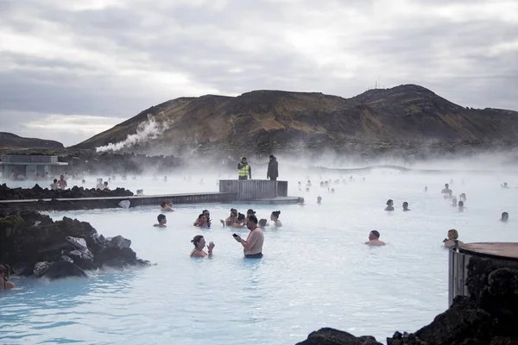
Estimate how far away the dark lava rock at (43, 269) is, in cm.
811.7
